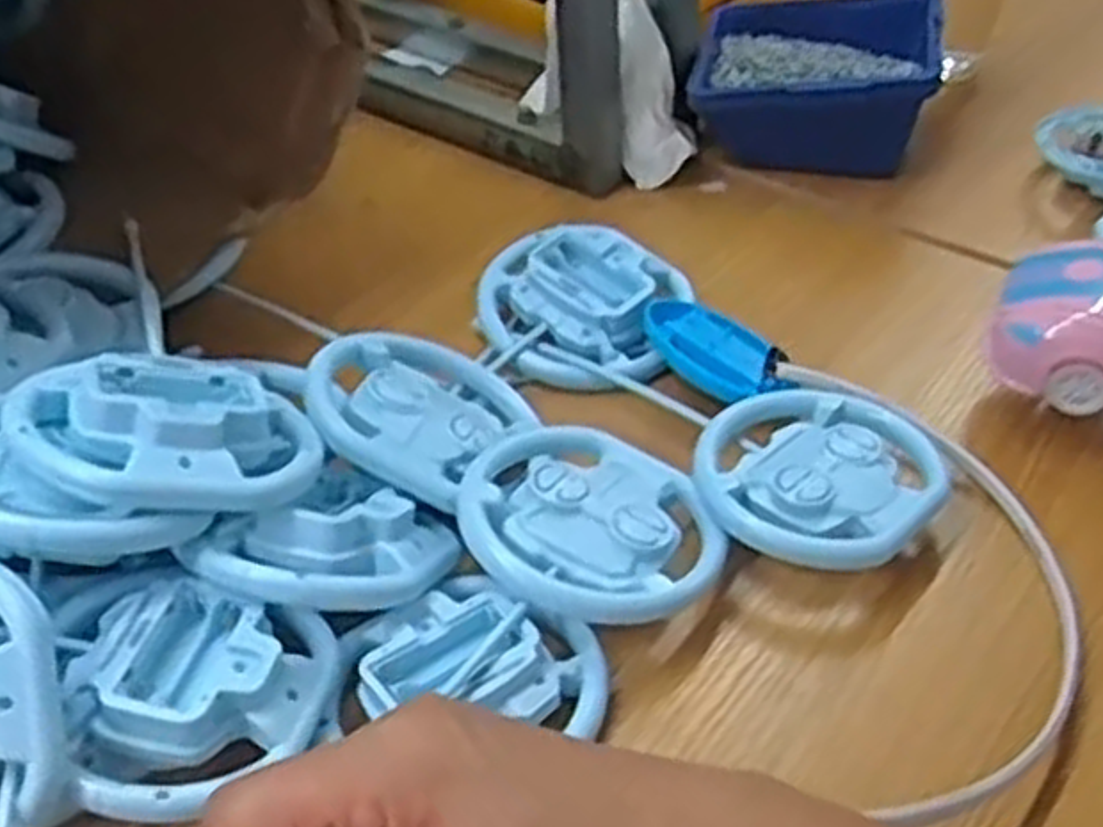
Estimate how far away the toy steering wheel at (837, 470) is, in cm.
52.8
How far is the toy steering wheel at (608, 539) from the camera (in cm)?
49.5
